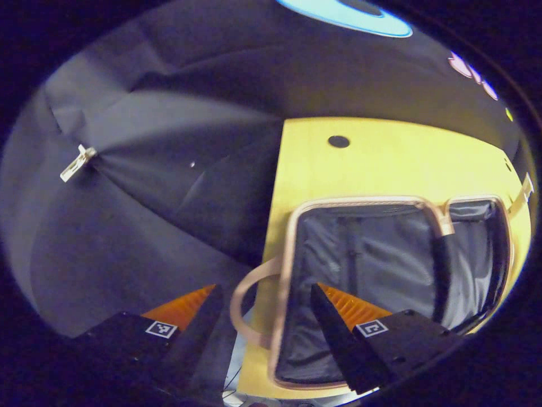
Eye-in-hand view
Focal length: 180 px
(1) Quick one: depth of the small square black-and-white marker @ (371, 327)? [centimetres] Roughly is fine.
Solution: Roughly 6 cm.
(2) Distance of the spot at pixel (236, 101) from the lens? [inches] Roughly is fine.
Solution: It's about 15 in away.
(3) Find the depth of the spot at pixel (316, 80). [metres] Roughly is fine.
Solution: Estimated at 0.30 m.
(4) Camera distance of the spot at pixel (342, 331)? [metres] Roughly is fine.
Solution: The depth is 0.07 m.
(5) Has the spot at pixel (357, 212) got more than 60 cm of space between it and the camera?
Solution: nope
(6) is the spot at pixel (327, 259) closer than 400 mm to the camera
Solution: yep
